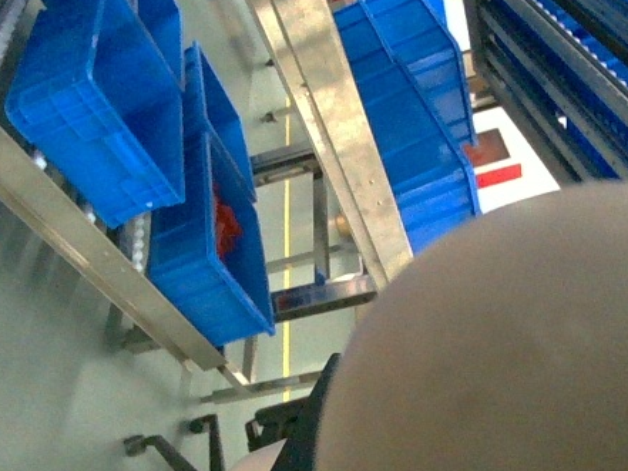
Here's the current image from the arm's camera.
Input: Checking: how far is point (x=81, y=27) from my camera right now?
Output: Its depth is about 43.7 inches.
Input: How far does point (x=392, y=232) lie from the point of view of this shot?
Output: Roughly 45.2 inches from the viewpoint.
Input: the depth at point (x=615, y=44)?
Output: 43.0 inches, roughly.
Input: Give an estimate of the distance between point (x=422, y=259) and point (x=81, y=27).
Output: Best guess: 47.0 inches.
Input: Measured from the camera, is point (x=519, y=389) farther than point (x=373, y=309)?
Output: No
Input: Work out how far point (x=466, y=171) is from the camera's viewpoint.
Output: 42.6 inches or so.
